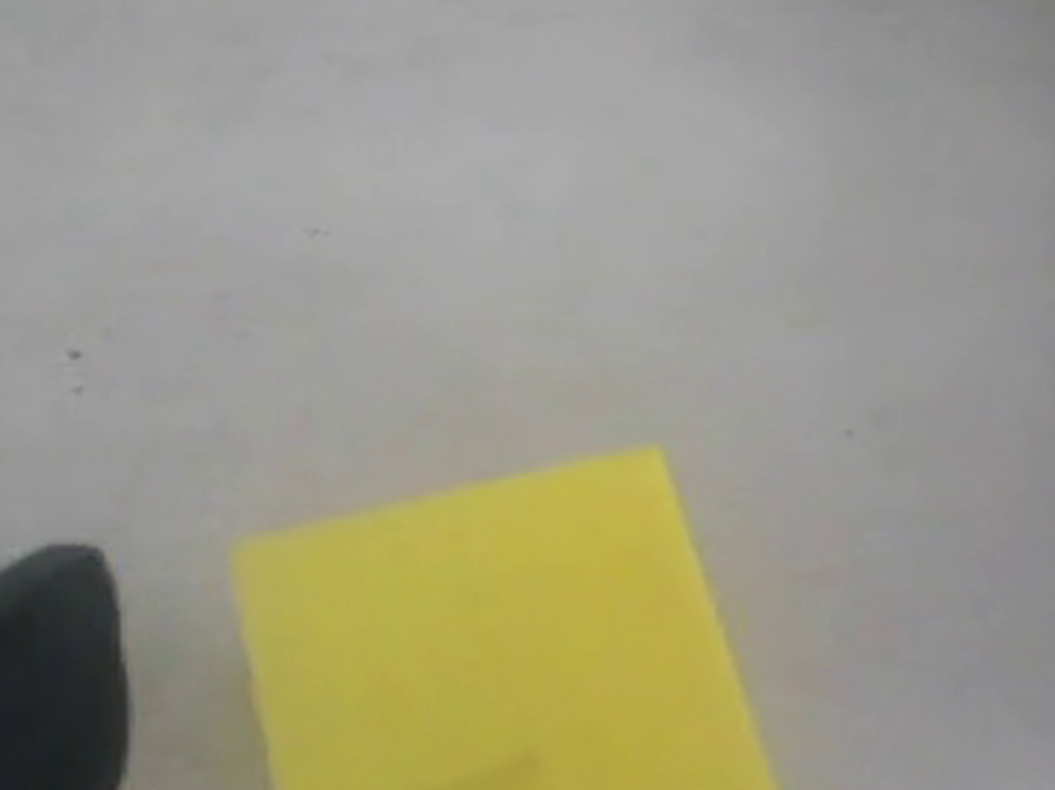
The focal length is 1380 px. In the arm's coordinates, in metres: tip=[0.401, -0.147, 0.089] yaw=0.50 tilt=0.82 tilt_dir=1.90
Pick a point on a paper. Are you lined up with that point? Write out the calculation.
Paper: at (523, 771)
Spot straight below the gripper: (563, 778)
Error right in the picture ~ -0.005 m
Error up in the picture ~ 0.001 m
Picture right, in the arm's axes = (cos(yaw), sin(yaw)) = (cos(0.50), sin(0.50)) = (0.878, 0.479)
Picture up, in the arm's axes = (-sin(yaw), cos(yaw)) = (-0.479, 0.878)
Move = error right * picture right + error up * picture up = -0.005 * (0.878, 0.479) + 0.001 * (-0.479, 0.878) = (-0.005, -0.002) m
Goal = tip + move = (0.401, -0.147) + (-0.005, -0.002) = (0.396, -0.149) m
Distance to move = sqrt((-0.005)**2 + (-0.002)**2) = 0.005 m
Lined up (within 0.02 m)? 0.005 < 0.02, so yes
